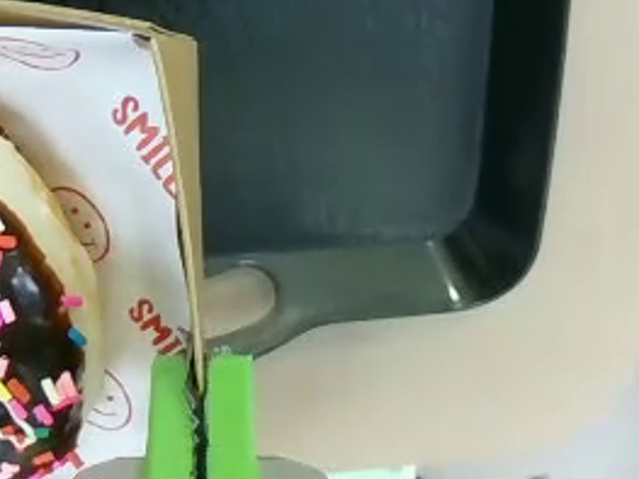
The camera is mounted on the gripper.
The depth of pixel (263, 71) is 12.1 inches.
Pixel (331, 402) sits 15.6 inches from the camera.
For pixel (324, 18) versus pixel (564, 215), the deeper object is pixel (564, 215).
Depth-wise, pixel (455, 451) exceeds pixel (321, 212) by 3.4 inches.
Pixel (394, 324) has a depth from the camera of 15.0 inches.
